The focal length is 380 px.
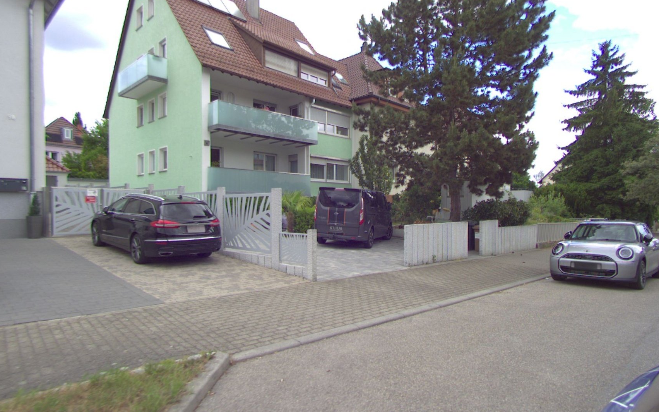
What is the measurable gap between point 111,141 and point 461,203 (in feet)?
71.7

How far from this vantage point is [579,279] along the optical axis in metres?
9.39

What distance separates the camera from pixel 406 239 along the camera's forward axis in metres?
10.1

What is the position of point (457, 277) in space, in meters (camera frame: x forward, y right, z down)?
(8.78, 2.87, 1.56)

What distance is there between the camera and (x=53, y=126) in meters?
44.2

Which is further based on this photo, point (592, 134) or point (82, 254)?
point (592, 134)

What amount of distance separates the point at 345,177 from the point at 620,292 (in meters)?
17.7

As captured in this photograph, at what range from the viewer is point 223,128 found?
1677 cm

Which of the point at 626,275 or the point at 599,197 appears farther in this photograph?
the point at 599,197

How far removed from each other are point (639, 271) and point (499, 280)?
2815 millimetres

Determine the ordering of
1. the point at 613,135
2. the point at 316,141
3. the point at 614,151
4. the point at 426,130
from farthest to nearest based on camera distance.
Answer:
the point at 613,135 > the point at 614,151 > the point at 316,141 > the point at 426,130

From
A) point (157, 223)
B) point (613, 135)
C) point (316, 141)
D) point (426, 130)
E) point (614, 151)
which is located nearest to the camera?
point (157, 223)

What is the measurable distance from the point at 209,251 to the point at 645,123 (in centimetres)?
4069

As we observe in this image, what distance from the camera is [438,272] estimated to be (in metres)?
9.41

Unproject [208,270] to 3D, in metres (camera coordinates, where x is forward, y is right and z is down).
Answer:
(8.09, -2.59, 1.32)

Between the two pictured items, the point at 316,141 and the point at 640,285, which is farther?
the point at 316,141

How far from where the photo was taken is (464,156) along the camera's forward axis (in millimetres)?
13992

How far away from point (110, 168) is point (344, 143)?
15305 millimetres

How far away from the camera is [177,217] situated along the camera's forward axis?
8.15 meters

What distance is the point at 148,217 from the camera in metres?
8.24

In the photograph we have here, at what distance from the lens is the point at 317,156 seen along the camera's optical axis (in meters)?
21.9

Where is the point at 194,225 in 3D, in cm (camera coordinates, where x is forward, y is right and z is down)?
(843, -302, 42)

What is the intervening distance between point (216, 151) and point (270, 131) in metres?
3.63
